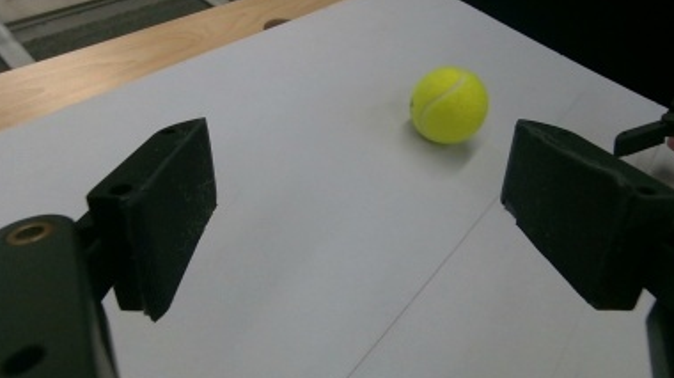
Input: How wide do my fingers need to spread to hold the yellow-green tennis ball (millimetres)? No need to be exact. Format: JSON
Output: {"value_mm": 63}
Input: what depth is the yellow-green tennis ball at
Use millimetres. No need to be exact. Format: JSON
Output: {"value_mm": 314}
